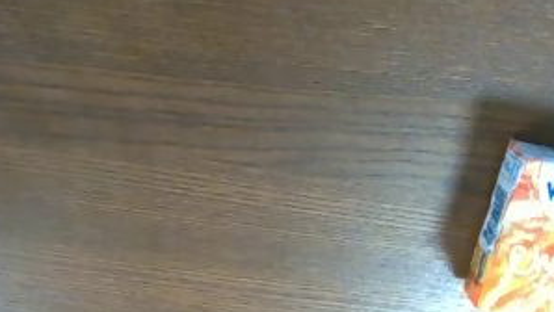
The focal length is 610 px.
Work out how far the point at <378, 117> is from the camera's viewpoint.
0.257 meters
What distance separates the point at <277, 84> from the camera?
0.250 meters
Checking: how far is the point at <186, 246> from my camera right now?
0.274 meters
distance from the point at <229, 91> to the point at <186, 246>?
0.075 meters
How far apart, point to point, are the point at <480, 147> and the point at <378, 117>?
0.048 meters
